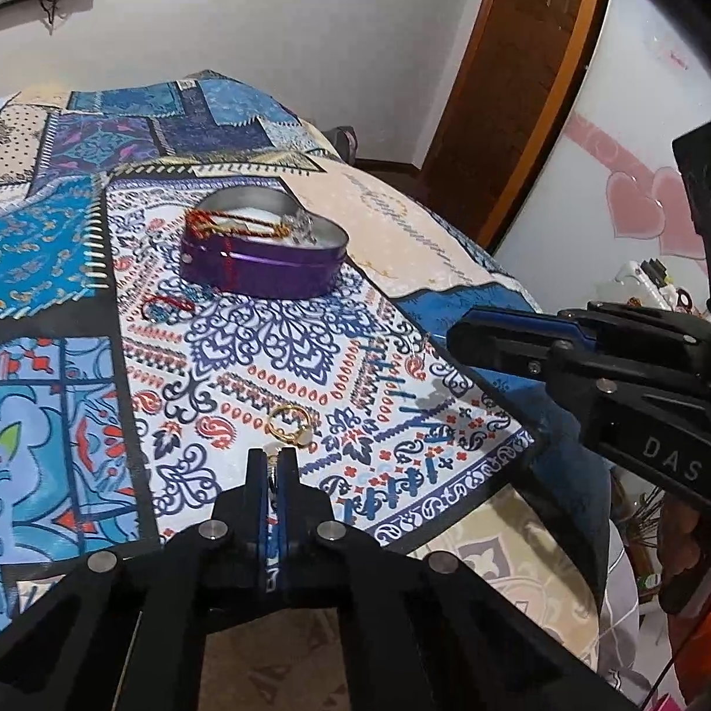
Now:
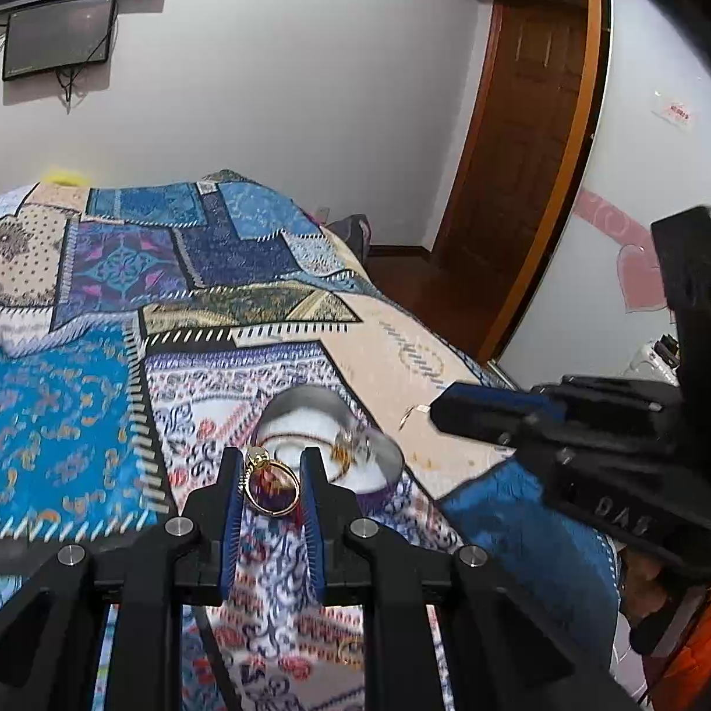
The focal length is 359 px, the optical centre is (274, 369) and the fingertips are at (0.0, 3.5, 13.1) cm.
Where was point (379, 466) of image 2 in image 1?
[319, 238]
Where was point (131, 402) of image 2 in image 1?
[89, 213]
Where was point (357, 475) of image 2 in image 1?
[293, 239]
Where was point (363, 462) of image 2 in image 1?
[301, 238]
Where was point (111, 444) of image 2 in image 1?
[65, 246]
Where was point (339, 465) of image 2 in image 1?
[277, 234]
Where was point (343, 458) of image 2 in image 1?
[283, 233]
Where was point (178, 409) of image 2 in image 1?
[132, 215]
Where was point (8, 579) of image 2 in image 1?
out of view
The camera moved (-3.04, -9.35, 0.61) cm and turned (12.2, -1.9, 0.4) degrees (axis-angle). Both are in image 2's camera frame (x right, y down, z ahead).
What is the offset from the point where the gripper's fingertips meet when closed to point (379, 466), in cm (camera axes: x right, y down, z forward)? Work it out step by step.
Match in image 1: (319, 238)
Lens distortion: too large to triangulate
Estimated depth ≈ 20.9 cm
Right of the camera ≈ 6.5 cm
Down from the camera ≈ 6.0 cm
Offset = (right, down, depth) - fingertips = (6.5, 6.0, 20.9) - (0.0, 3.5, 13.1) = (6.5, 2.5, 7.8) cm
Is that point where the fingertips would close? no
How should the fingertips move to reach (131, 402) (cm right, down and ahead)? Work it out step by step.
Match in image 1: (89, 213)
Lens distortion: too large to triangulate
Estimated depth ≈ 25.6 cm
Right of the camera ≈ -10.8 cm
Down from the camera ≈ 2.5 cm
Offset = (right, down, depth) - fingertips = (-10.8, 2.5, 25.6) - (0.0, 3.5, 13.1) = (-10.8, -1.0, 12.5) cm
Is that point where the fingertips would close? no
